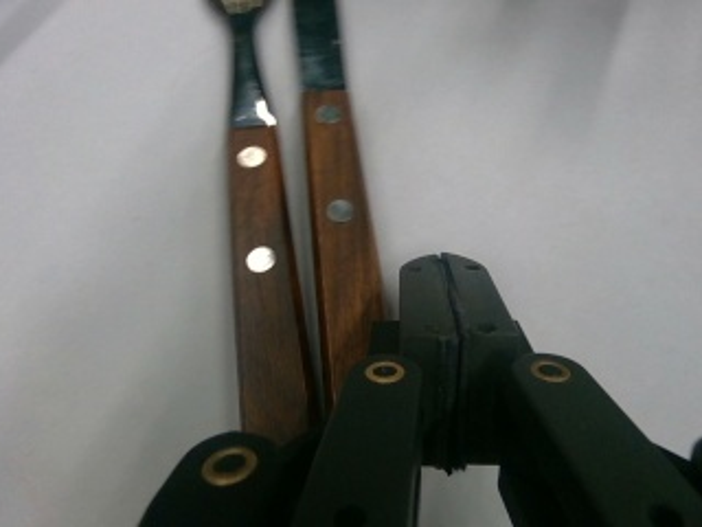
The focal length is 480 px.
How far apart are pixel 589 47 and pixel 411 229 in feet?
0.280

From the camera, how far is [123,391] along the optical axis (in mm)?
107

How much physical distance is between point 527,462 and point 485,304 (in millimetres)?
27

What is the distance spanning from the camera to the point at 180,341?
11.0cm

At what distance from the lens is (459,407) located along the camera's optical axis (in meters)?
0.074

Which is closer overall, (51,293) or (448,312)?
(448,312)

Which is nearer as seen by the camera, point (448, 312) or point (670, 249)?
point (448, 312)

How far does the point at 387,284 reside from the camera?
0.097 metres

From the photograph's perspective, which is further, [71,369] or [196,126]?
[196,126]

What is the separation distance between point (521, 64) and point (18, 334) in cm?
14.8

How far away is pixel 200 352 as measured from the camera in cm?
10.9

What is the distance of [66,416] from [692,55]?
19.6 cm

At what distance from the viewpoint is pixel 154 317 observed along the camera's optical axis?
0.368 feet

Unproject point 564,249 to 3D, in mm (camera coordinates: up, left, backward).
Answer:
(4, -54, -116)

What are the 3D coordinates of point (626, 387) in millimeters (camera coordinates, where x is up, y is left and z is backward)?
(-29, -63, -103)

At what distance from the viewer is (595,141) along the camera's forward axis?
0.419ft

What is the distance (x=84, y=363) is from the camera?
10.9 cm

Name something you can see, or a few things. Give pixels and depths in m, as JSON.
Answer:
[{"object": "knife", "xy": [341, 231], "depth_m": 0.094}, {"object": "fork", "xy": [259, 253], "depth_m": 0.092}]
